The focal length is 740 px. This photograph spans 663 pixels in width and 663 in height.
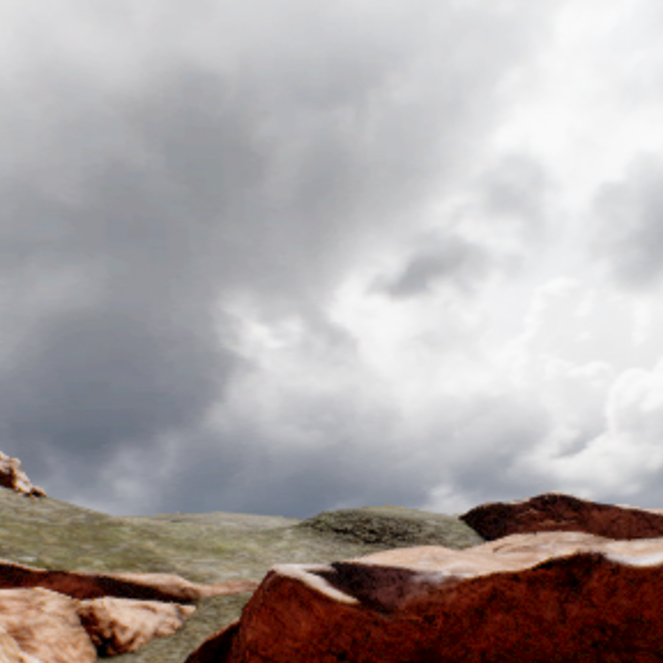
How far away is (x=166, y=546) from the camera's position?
5876 cm

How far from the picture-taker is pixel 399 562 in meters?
25.5

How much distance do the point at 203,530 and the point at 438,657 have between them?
1994 inches

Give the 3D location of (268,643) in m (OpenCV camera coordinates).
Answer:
(-2.22, 11.35, 25.11)

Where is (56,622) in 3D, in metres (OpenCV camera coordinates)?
(-12.24, 13.40, 32.53)

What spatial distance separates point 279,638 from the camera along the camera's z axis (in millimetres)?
24941

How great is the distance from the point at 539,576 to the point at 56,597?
77.5 feet

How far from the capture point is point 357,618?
2382 cm

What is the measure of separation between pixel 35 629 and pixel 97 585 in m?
8.20

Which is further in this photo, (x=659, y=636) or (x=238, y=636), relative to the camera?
(x=238, y=636)

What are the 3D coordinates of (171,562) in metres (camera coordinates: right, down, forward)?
(-11.37, 17.20, 52.21)

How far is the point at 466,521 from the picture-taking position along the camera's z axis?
72.0m

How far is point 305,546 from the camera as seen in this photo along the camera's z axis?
62.2 metres

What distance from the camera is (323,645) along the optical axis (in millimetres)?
24463

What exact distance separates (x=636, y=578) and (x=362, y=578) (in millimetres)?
9465

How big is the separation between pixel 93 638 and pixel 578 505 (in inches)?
1900

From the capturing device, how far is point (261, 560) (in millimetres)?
56425

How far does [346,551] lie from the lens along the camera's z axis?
6073 cm

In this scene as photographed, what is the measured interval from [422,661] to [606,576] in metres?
6.91
